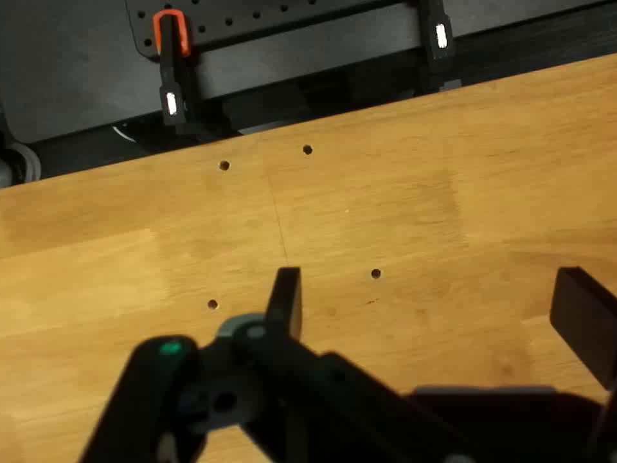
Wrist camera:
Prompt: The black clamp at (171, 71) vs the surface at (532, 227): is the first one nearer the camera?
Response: No

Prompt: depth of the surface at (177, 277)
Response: Around 47.1 centimetres

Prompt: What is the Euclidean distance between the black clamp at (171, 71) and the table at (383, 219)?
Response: Around 25.6 centimetres

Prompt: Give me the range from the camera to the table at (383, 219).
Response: Around 43.7 centimetres

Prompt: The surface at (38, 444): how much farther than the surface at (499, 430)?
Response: Around 42.0 centimetres

